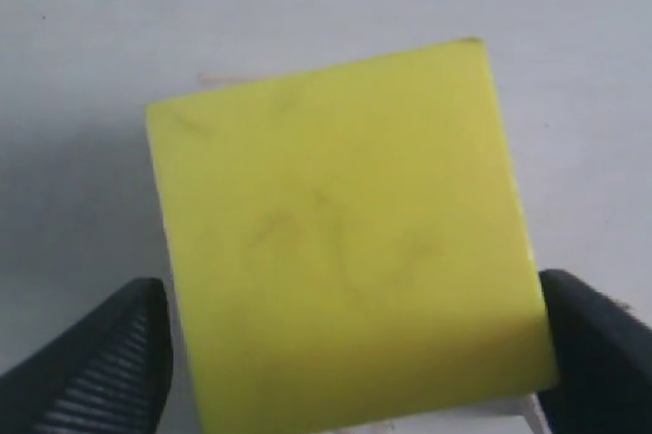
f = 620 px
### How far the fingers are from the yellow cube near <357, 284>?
I'd put it at 0.9 in.

